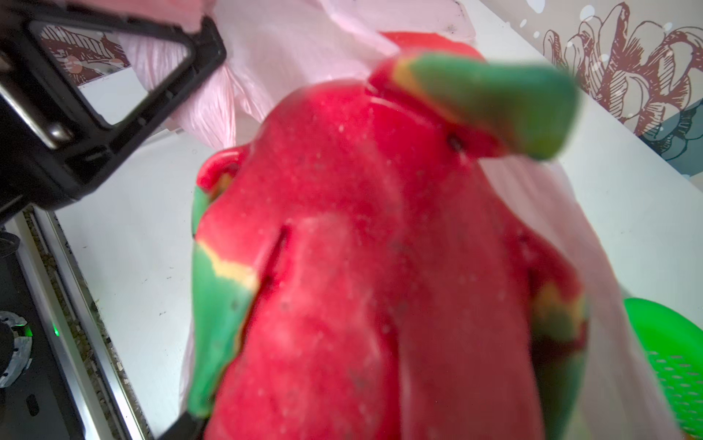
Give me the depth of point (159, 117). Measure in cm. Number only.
10.3

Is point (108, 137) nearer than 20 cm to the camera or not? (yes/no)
Yes.

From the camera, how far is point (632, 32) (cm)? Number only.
35.9

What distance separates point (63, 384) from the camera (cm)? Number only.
21.0

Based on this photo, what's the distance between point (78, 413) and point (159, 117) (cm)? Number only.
26.4

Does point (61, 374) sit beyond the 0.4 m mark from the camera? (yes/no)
No.

